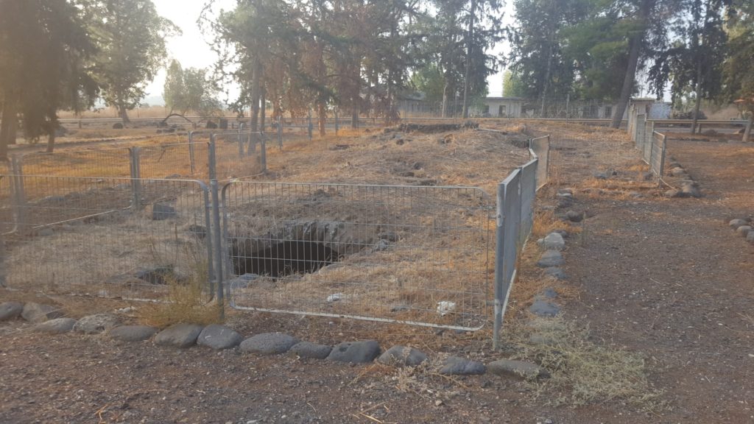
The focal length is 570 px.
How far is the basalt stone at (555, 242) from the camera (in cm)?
798.8
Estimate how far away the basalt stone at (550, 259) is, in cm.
717.2
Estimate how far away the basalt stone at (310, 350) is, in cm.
460.9
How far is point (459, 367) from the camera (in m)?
4.234
